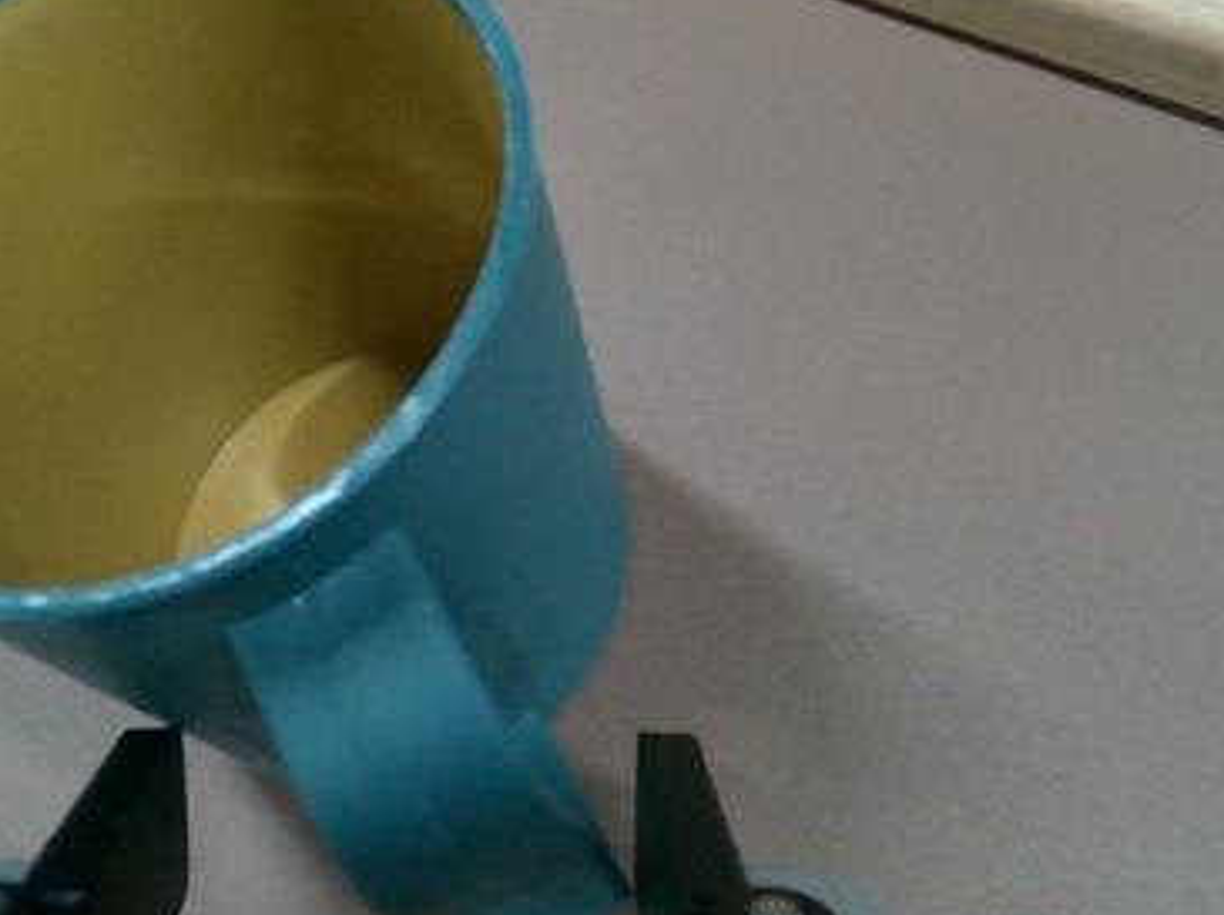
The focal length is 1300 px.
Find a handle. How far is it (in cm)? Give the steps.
Position in the image: (444, 792)
Edges: (322, 833), (516, 713)
Size in pixels = √((516 − 322)² + (833 − 713)²) = 228 px
True size ≈ 1.9 cm
Distance = focal length × true size / size in pixels = 1300 × 1.9 / 228 = 10.8 cm
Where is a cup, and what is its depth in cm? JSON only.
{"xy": [165, 356], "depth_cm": 19.3}
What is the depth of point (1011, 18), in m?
0.22
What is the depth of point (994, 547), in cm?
18.6
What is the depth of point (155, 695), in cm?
12.6
